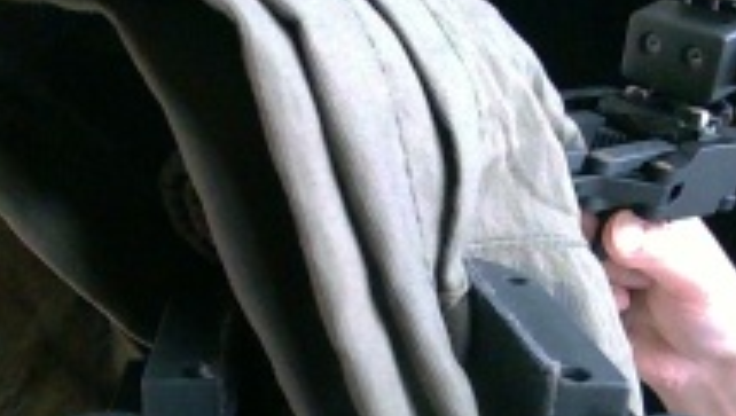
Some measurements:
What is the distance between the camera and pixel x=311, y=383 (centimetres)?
Roughly 7.7 centimetres from the viewpoint.

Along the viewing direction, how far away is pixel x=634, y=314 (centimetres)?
About 35.0 centimetres from the camera.

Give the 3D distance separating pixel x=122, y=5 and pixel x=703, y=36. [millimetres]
Approximately 272 millimetres.

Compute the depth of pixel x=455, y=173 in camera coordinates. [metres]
0.093 metres or so.

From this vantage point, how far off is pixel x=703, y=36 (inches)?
The depth is 11.9 inches.

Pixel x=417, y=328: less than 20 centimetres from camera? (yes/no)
Yes.

